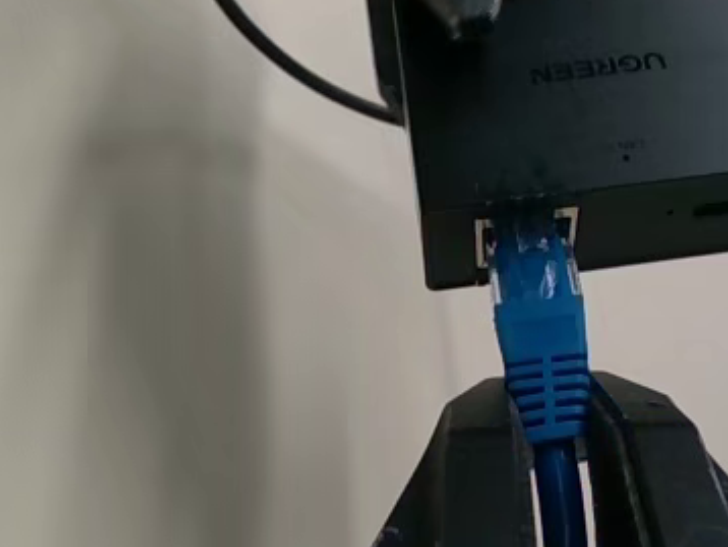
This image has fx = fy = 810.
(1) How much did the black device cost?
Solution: Can't tell from the photo.
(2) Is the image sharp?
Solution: It's somewhat soft and a little grainy, though the main objects are clear enough to make out.
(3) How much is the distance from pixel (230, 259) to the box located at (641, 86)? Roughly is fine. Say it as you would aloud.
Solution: sixteen centimetres
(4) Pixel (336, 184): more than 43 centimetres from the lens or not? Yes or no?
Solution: no
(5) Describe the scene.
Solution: A blue network cable is plugged into a black UGREEN device, which appears upside down at the top right. Dark gripper fingers sit on either side of the plug, and a thin black cord curves in from the top. The background is a plain pale surface with soft shadows.
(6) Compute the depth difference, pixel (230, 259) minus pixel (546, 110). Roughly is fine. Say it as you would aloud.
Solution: fourteen centimetres
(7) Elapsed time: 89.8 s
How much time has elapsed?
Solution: 89.8 s
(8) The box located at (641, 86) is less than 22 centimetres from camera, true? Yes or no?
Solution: yes
